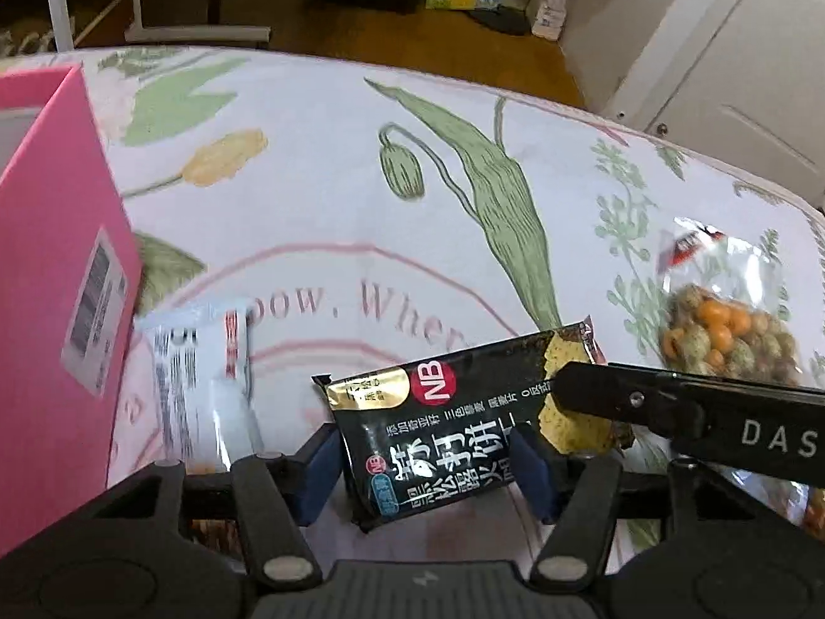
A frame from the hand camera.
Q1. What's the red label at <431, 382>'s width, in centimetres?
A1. Around 1.6 cm

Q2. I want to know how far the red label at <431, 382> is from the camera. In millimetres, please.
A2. Around 160 mm

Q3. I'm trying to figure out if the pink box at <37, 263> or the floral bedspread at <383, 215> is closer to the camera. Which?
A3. The pink box

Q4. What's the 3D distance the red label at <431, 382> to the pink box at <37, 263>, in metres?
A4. Around 0.127 m

